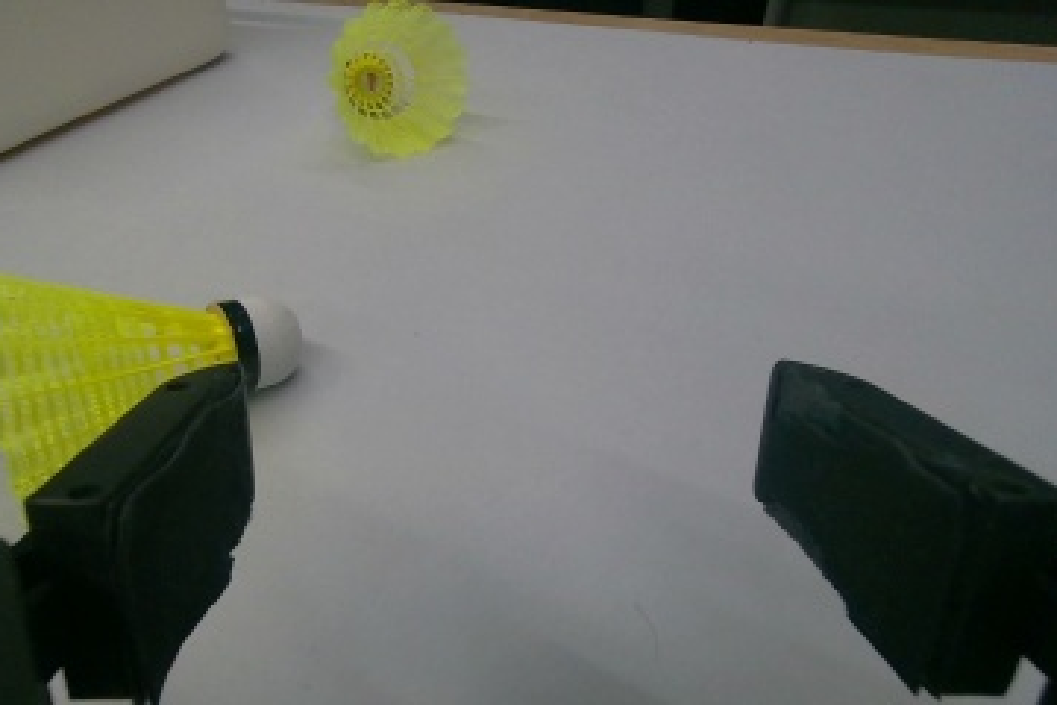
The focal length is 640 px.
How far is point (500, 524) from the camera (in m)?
0.15
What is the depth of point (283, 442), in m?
0.17
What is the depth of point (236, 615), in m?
0.14
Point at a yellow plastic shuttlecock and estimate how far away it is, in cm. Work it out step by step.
Position in the image: (400, 66)
Edges: (330, 77), (465, 77)
Apparent span = 465 - 330 = 135 px
Actual span ≈ 6.2 cm
Distance from the camera = focal length * actual span / apparent span = 640 * 6.2 / 135 = 29.4 cm
